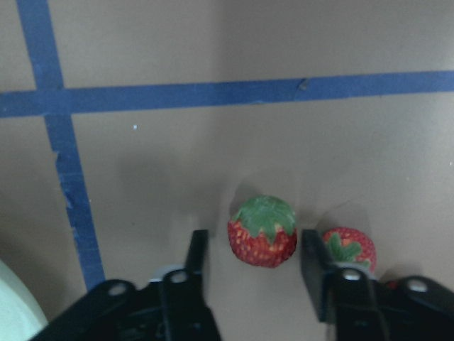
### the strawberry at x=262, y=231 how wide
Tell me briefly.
Best guess: 3.0 centimetres.

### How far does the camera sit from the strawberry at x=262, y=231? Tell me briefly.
13.8 centimetres, roughly.

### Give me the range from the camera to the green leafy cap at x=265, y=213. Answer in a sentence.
The depth is 14.0 centimetres.

